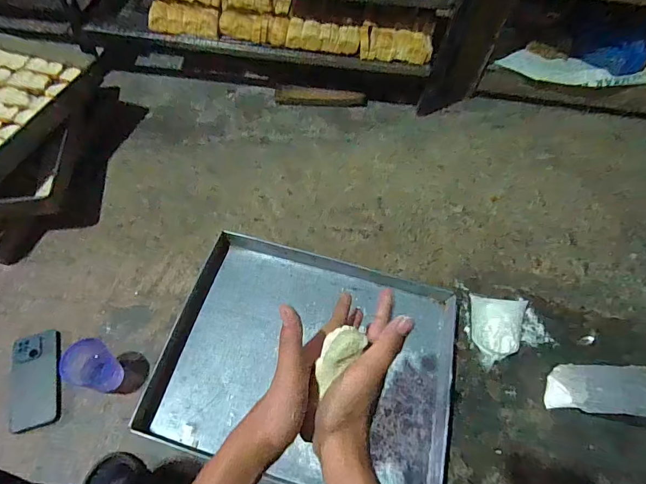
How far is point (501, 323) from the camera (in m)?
0.754
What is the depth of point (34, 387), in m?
0.713
